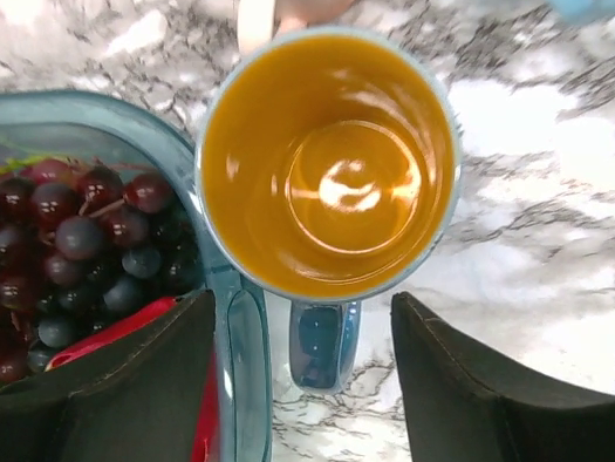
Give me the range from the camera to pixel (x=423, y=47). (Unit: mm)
roughly 247 mm
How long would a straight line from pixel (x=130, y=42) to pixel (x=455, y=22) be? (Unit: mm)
roughly 186 mm
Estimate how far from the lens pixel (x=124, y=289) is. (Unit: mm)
roughly 224 mm
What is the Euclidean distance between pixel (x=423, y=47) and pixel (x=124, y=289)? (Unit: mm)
roughly 198 mm
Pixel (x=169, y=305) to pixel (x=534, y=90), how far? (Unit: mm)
roughly 213 mm
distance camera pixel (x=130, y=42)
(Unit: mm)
roughly 277 mm
